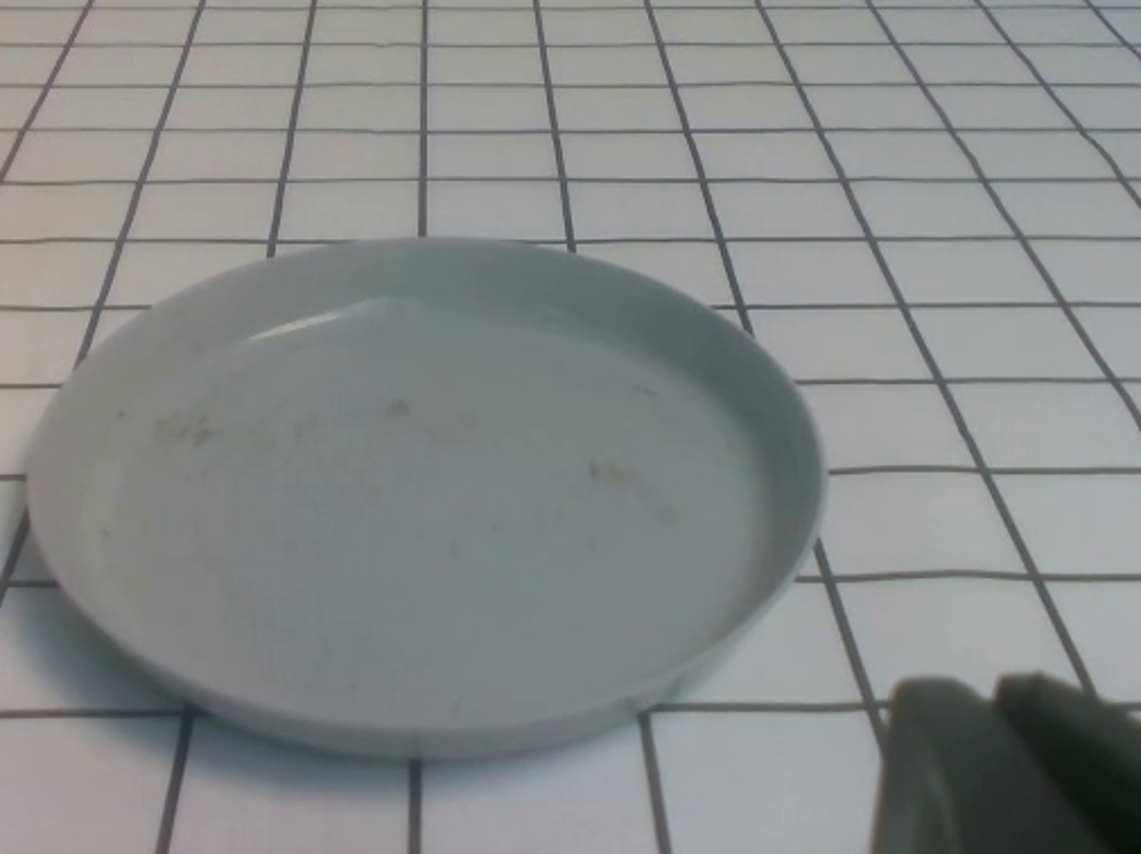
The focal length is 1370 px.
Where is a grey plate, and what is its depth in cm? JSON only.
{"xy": [434, 480], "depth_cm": 35.8}
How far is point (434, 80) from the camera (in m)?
0.553
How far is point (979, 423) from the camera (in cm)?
38.4
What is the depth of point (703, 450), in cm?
36.7
